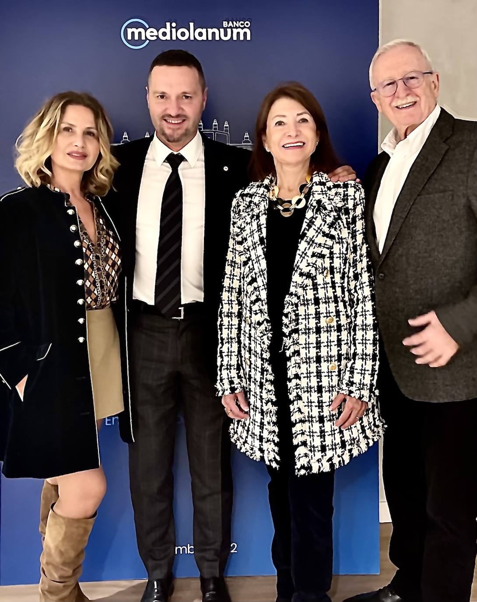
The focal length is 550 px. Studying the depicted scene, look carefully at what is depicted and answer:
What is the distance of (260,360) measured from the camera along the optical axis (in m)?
1.89

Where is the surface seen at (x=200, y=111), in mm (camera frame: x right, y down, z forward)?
(-145, -726, 2123)

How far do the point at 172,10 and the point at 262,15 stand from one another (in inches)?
14.3

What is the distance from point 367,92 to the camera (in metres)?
2.27

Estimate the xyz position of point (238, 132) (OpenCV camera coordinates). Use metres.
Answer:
(0.00, -0.71, 2.32)

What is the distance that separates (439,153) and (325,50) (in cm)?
79

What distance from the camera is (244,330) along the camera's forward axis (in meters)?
1.95

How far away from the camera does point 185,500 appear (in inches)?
96.4

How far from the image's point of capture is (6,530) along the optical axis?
7.93ft

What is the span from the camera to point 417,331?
184 centimetres

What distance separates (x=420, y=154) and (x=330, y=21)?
0.82 metres

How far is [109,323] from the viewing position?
2.09m

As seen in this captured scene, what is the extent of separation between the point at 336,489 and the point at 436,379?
89cm

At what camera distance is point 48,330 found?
6.19 feet

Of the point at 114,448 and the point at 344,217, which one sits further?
the point at 114,448

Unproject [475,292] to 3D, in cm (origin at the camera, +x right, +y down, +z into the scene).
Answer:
(72, -3, 169)

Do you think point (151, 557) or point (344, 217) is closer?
point (344, 217)

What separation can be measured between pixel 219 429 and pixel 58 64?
5.26ft

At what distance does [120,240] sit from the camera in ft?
6.94

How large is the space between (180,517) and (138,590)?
347 mm
